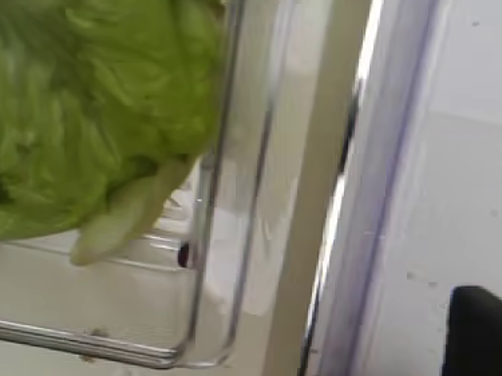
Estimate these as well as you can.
Q: What's the spacing between the jaw tips and the lettuce at pixel (52,80)? (in centimeters) Reply in plain English.
A: Distance is 10.6 centimetres.
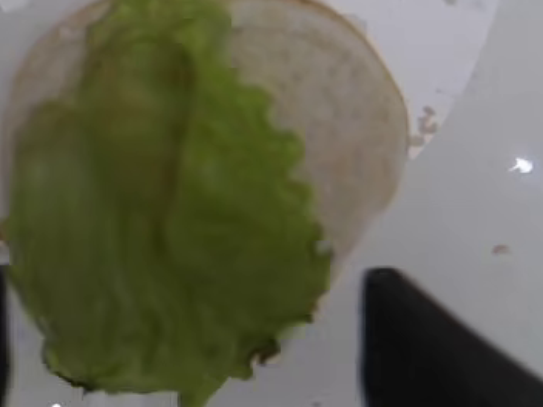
Q: What's the spacing between the jaw tips and the lettuce at pixel (159,219)? (in centimeters) Reply in plain English.
A: Distance is 1.8 centimetres.
